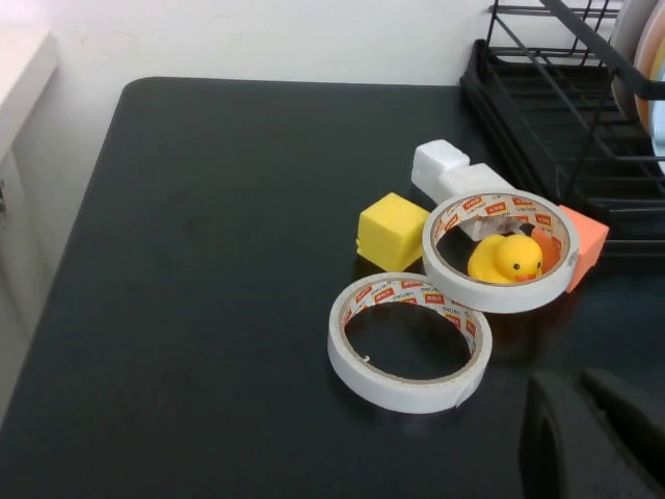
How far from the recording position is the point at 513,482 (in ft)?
1.000

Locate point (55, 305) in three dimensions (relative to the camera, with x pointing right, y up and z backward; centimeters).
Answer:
(-16.1, -2.8, -37.3)

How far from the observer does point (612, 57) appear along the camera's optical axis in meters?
0.408

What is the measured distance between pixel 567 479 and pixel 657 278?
404 mm

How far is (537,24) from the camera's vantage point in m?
0.660

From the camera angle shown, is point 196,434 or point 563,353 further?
point 563,353

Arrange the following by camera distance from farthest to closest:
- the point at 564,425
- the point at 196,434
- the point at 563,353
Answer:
1. the point at 563,353
2. the point at 196,434
3. the point at 564,425

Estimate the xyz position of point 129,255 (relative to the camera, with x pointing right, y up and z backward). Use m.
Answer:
(-0.130, 0.002, -0.411)

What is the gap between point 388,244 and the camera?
0.409 m

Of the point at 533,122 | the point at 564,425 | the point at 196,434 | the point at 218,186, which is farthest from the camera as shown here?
the point at 533,122

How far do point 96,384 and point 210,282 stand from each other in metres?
0.096

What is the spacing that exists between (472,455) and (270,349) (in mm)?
122

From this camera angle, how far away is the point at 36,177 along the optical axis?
688 millimetres

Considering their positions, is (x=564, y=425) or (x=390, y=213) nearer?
(x=564, y=425)

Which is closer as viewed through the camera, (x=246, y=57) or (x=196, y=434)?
(x=196, y=434)

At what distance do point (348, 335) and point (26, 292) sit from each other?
0.424 m

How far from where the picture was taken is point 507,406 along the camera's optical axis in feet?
1.113

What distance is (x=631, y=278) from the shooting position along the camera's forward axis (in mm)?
428

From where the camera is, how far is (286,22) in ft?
2.036

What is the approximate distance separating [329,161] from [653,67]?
0.252m

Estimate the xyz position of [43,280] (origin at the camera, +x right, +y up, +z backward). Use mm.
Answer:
(-310, -24, -686)

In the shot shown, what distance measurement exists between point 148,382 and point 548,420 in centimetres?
27.4

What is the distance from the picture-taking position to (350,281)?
0.408 meters
